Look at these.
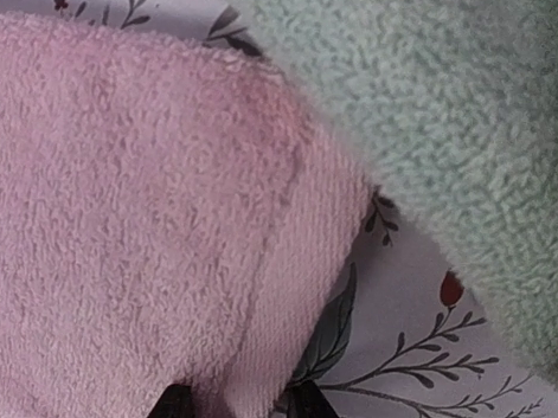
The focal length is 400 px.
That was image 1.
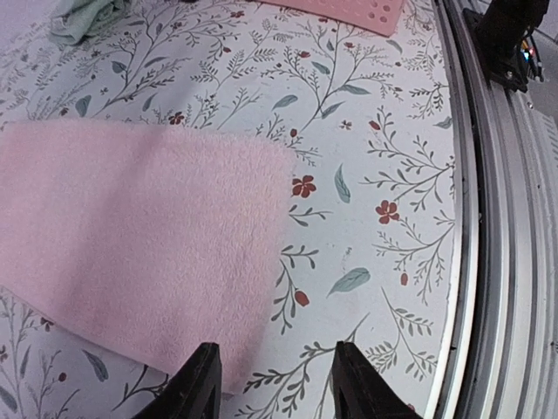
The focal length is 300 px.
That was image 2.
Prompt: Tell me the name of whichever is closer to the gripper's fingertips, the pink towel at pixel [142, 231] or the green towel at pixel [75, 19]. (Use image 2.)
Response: the pink towel

